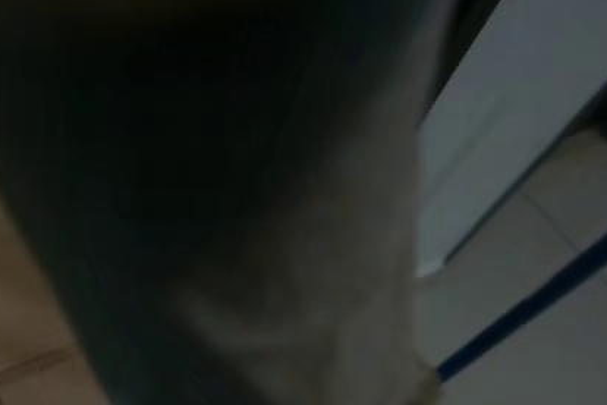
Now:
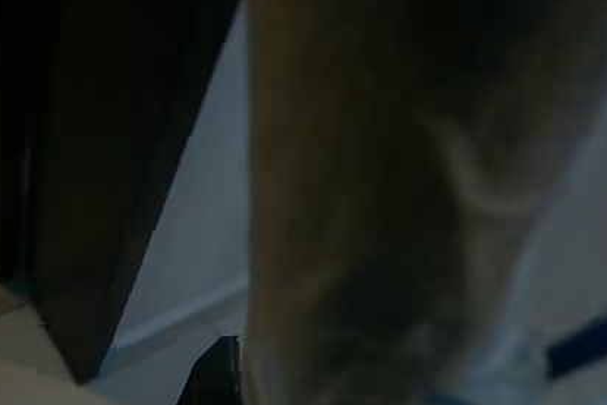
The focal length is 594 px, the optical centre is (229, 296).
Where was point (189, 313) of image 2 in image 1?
hidden
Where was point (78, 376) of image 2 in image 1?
hidden
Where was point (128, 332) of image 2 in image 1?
hidden
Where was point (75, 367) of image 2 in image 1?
hidden
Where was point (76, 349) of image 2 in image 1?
hidden
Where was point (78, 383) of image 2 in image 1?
hidden
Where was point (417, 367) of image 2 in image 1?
on the gripper
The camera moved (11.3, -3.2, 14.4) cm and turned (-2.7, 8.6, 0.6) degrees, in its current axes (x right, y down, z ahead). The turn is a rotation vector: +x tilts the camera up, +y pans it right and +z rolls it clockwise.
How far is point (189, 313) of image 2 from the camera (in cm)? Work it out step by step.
Same point in image 1: hidden, so can't triangulate
Depth ~ 82.6 cm
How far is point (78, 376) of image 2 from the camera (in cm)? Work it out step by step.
Same point in image 1: hidden, so can't triangulate
Depth ~ 79.6 cm
